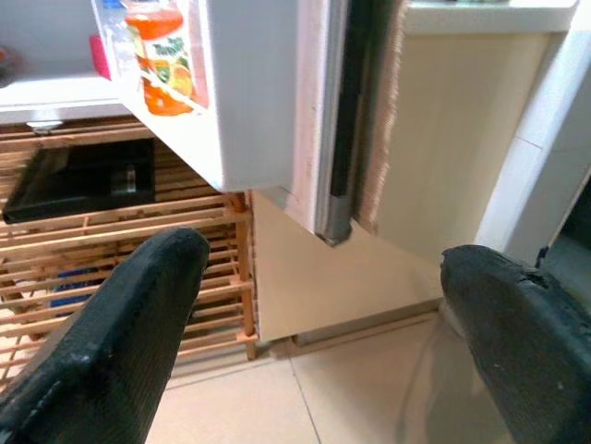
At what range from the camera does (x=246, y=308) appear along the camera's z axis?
839 mm

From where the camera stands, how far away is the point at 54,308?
0.812 metres

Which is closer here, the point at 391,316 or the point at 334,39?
the point at 334,39

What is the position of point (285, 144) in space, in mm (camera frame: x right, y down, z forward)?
(-7, -54, 279)

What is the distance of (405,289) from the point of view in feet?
3.013

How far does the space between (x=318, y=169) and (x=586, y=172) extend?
794 mm

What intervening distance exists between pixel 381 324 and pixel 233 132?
0.854 metres

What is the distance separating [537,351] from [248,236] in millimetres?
662

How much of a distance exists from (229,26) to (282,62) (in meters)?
0.040

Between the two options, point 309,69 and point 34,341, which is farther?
point 34,341

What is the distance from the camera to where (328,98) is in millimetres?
236

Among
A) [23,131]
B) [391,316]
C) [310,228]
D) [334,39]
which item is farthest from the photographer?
[391,316]

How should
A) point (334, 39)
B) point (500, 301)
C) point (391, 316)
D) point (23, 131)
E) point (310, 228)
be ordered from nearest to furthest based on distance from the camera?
point (500, 301)
point (334, 39)
point (310, 228)
point (23, 131)
point (391, 316)

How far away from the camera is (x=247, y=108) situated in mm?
253

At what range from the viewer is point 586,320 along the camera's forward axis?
6.3 cm

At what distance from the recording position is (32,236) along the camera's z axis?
0.632 m

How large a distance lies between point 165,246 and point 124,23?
39.0cm

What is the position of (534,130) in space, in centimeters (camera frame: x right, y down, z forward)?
(46.0, -16.6, 71.4)

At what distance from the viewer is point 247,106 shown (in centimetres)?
25.2

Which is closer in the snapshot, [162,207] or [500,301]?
[500,301]

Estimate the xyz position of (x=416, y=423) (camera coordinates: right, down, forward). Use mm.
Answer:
(272, 459, 828)

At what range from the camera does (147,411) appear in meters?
0.071
